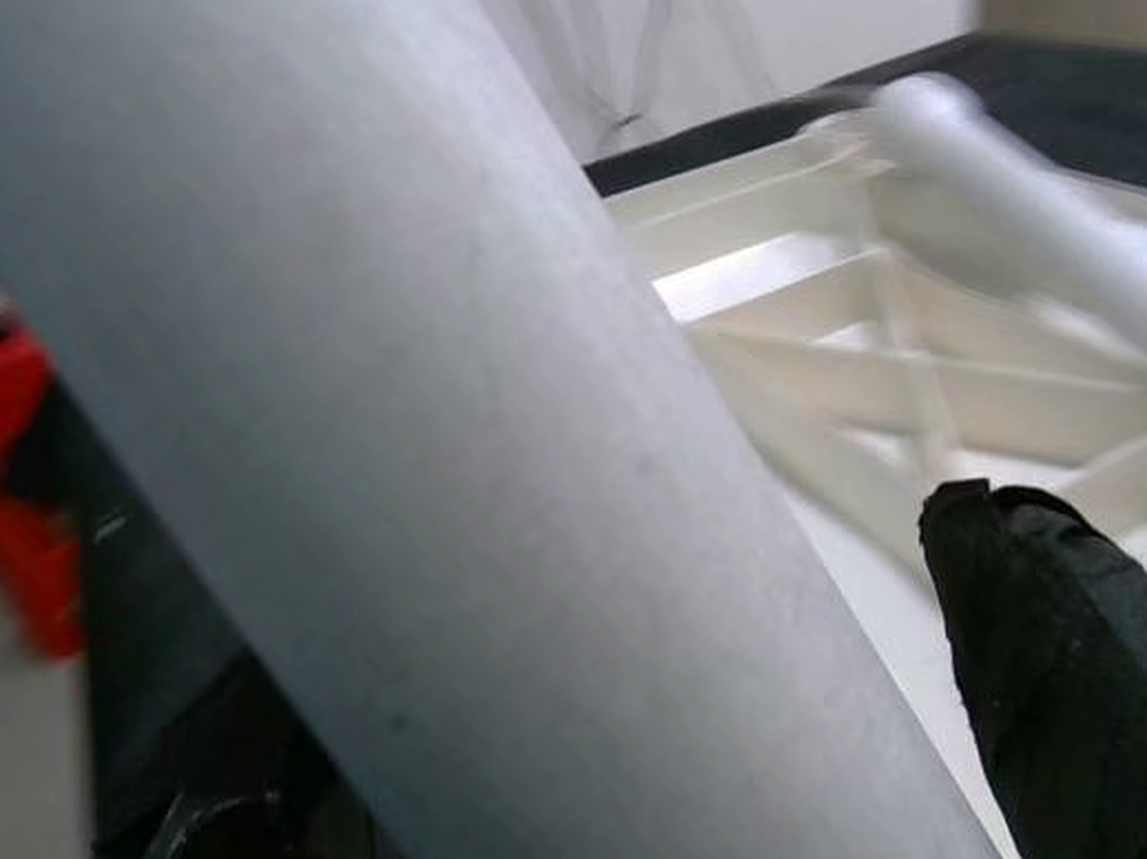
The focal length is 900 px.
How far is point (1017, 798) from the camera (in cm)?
7.7
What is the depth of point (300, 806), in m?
0.062
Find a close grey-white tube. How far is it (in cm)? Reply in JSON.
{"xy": [244, 149], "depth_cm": 5.5}
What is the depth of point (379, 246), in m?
0.055
